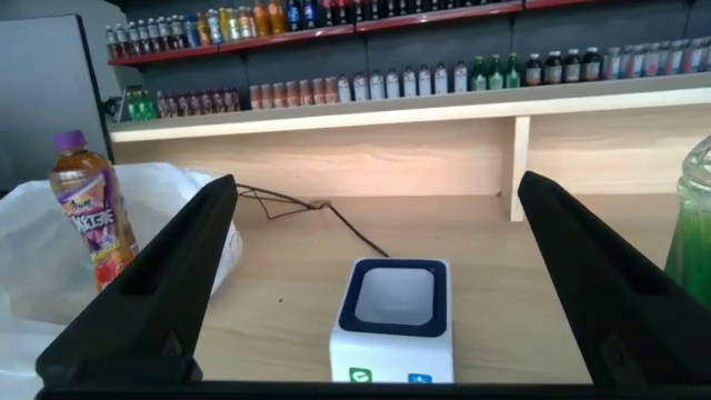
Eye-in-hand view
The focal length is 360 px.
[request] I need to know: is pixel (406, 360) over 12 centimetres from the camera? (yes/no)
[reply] Yes
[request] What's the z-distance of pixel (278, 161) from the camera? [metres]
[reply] Roughly 0.711 metres.
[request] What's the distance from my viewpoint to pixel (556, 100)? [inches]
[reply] About 18.3 inches.
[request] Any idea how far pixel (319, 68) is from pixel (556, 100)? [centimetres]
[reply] It comes to 176.0 centimetres.
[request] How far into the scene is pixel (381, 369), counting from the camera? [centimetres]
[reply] Depth: 27.1 centimetres.
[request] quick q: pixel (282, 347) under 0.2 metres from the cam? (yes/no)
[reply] No
